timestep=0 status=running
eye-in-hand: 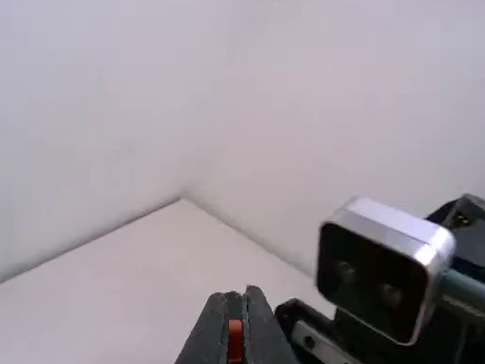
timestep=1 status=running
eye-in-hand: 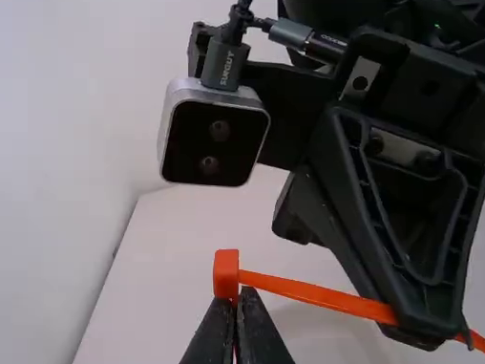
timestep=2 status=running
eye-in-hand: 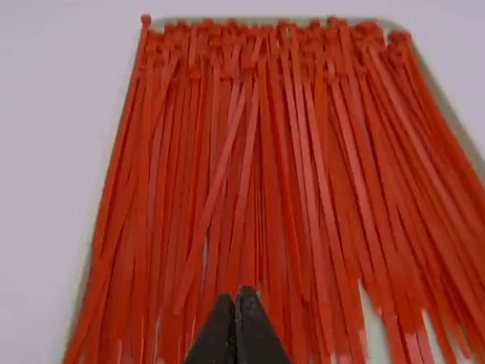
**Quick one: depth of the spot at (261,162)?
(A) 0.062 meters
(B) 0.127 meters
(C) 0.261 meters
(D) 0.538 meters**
(C)

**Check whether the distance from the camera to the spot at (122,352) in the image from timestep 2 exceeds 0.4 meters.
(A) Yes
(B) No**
(B)

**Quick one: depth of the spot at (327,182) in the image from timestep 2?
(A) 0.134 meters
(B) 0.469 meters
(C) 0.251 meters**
(C)

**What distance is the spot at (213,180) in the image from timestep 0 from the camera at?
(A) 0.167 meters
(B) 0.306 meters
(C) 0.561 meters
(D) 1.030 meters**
(D)

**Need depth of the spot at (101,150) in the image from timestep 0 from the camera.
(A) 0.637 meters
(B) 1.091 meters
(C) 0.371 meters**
(A)

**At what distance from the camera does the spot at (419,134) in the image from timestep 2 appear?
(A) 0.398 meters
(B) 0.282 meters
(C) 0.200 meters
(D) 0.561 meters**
(B)

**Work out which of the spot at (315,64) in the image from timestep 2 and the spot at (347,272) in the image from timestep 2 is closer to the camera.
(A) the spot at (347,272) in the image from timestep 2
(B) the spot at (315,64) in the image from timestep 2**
(A)

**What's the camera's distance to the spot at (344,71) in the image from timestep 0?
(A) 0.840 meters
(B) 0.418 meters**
(A)

